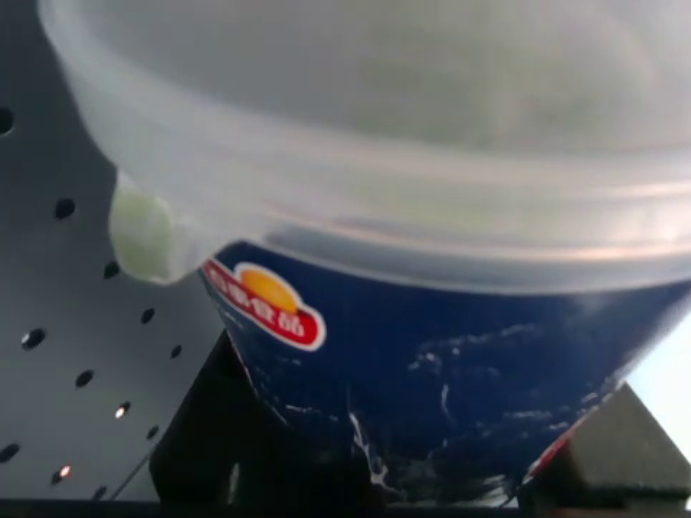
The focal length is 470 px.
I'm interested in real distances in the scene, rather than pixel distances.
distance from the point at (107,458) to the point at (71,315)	0.065 m
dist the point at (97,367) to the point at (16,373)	0.024 m
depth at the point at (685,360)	0.261 m
